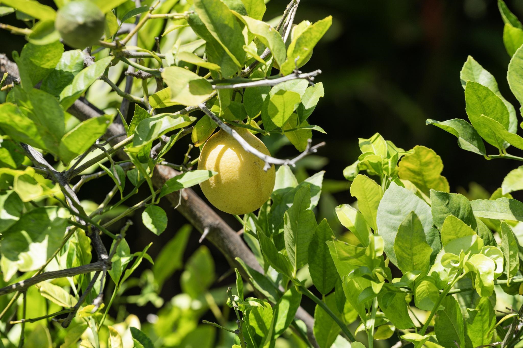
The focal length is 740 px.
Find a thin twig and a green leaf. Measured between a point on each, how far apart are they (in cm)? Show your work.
Thin twig: pixel (256, 151), depth ≈ 53.1 cm
Green leaf: pixel (299, 228), depth ≈ 66.2 cm
Gap across the image ≈ 7.6 cm
Depth gap = 66.2 − 53.1 = 13.1 cm
Straight-line distance = √(gap across the image² + depth gap²) = √(7.6² + 13.1²) = 15.1 cm
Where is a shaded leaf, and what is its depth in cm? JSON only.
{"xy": [322, 259], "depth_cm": 68.2}
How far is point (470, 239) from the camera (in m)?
0.604
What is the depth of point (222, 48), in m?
0.592
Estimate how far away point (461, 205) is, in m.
0.652
